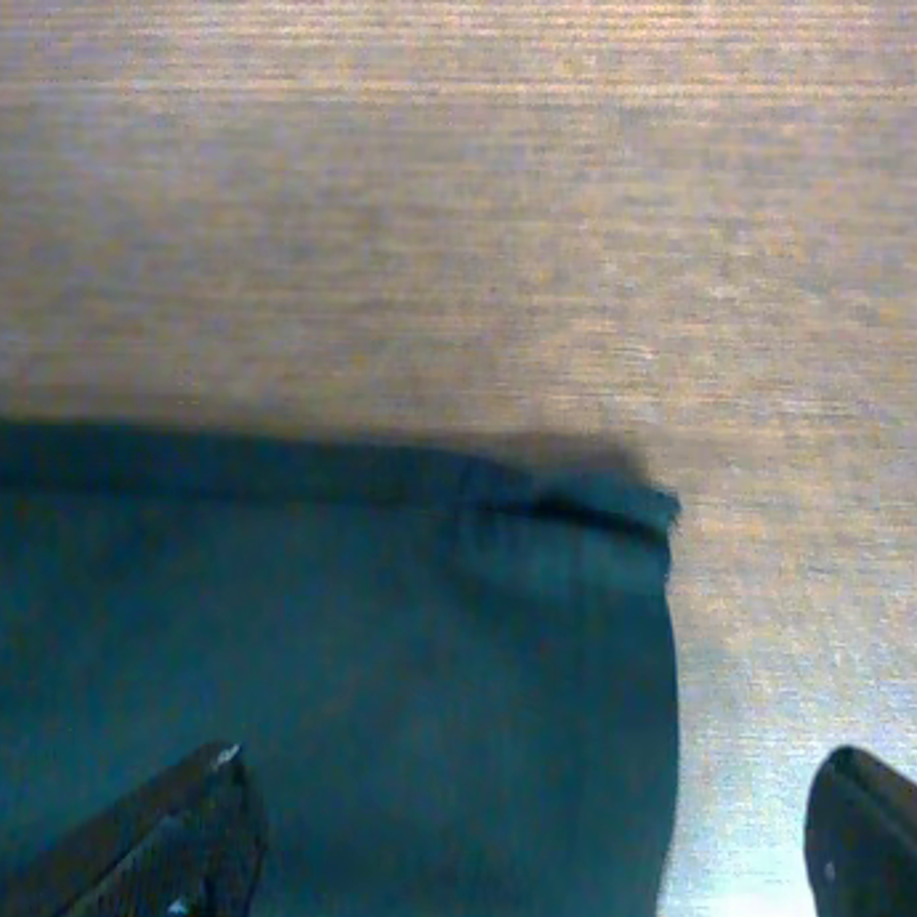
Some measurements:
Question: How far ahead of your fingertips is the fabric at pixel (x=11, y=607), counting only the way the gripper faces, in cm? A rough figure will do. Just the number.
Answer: 8

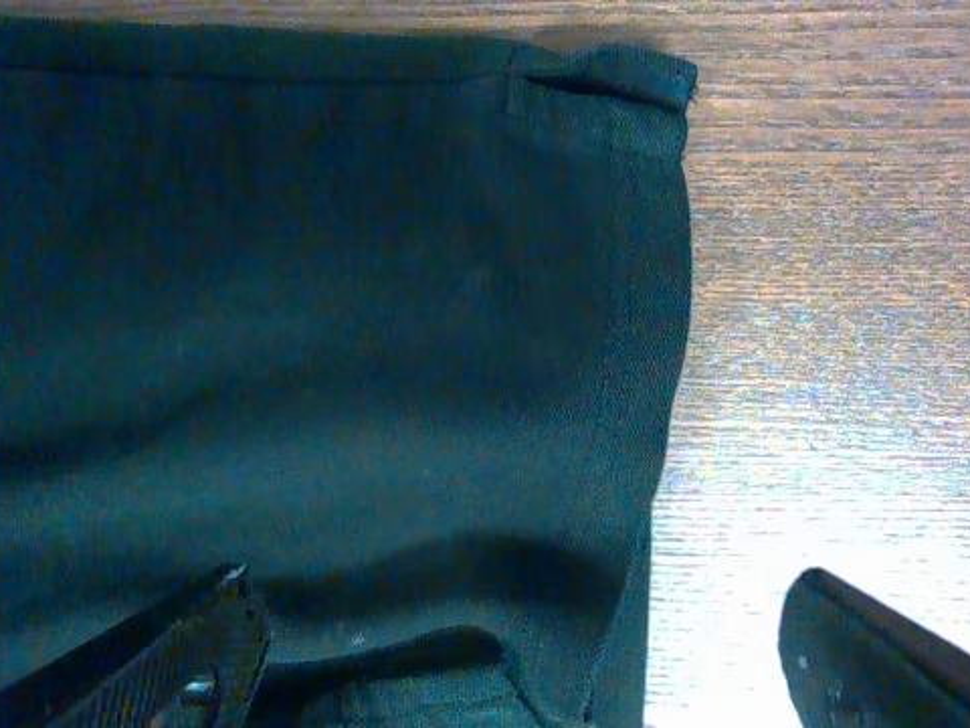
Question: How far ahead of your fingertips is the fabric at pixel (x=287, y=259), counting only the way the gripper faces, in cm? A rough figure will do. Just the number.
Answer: 9

